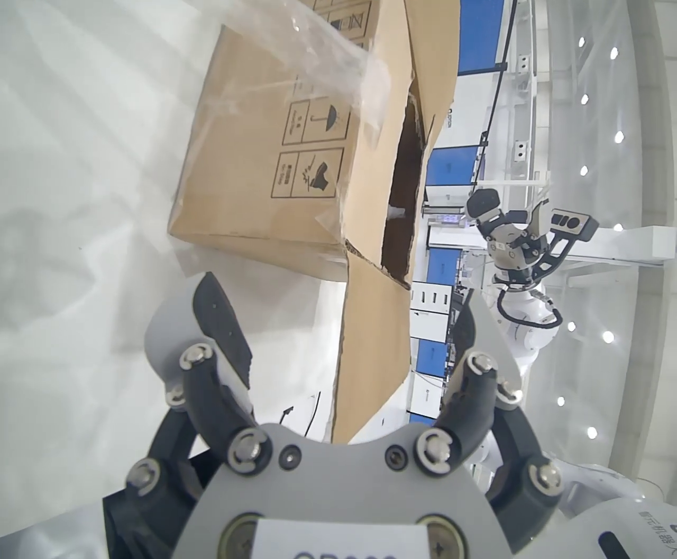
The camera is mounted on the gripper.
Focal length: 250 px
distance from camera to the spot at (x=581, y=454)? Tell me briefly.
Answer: Maybe 532 centimetres.
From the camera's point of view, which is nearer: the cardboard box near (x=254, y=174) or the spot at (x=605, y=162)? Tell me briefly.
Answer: The cardboard box near (x=254, y=174) is the nearer one.
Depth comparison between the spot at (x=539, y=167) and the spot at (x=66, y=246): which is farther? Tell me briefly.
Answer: The spot at (x=539, y=167) is the more distant one.
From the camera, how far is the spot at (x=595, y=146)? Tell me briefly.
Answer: I'd estimate 523 centimetres.
